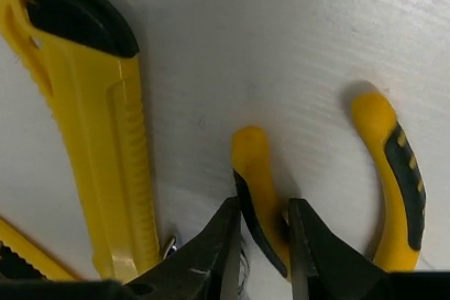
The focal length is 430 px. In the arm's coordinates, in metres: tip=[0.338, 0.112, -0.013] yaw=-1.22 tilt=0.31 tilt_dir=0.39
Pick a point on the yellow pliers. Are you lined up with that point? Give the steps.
Yellow pliers: pixel (380, 131)
Going straight down, the gripper lands at: (263, 208)
Gap right in the picture ~ 0.035 m
Gap up in the picture ~ 0.034 m
Picture right, in the arm's axes = (cos(yaw), sin(yaw)) = (cos(-1.22), sin(-1.22)) = (0.344, -0.939)
Picture up, in the arm's axes = (-sin(yaw), cos(yaw)) = (0.939, 0.344)
Move = gap right * picture right + gap up * picture up = 0.035 * (0.344, -0.939) + 0.034 * (0.939, 0.344) = (0.044, -0.021) m
New position = tip + move = (0.338, 0.112) + (0.044, -0.021) = (0.382, 0.091) m
Length of the move = sqrt(0.044**2 + (-0.021)**2) = 0.049 m
Lined up (within 0.02 m)? 0.049 >= 0.02, so no
